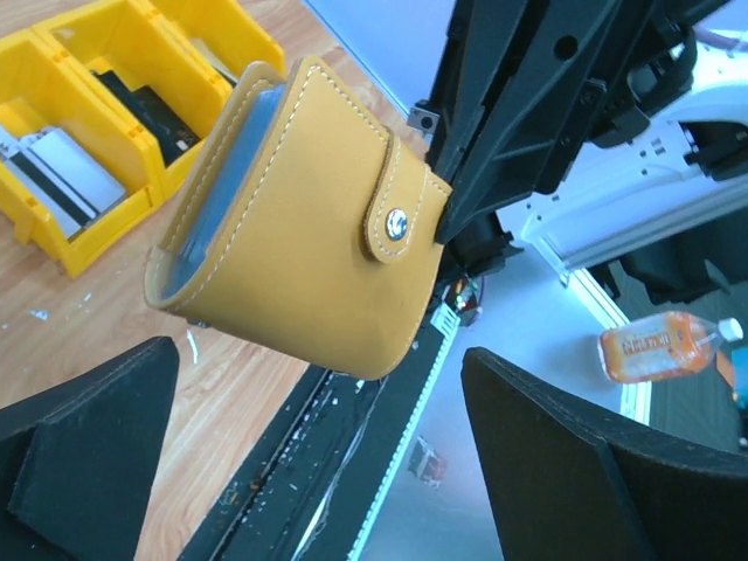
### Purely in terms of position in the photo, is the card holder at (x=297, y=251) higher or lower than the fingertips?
higher

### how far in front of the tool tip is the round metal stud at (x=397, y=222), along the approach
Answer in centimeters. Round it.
3 cm

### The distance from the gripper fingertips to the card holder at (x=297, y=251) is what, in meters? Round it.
0.03 m

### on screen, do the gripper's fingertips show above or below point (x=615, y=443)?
above

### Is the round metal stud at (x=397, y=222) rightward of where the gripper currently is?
yes

